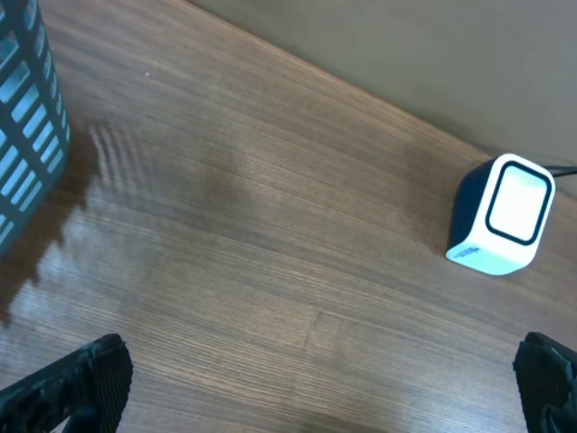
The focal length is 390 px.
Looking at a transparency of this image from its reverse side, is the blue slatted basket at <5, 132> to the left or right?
right
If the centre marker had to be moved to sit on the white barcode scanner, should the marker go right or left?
right
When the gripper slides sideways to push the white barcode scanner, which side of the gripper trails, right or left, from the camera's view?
left
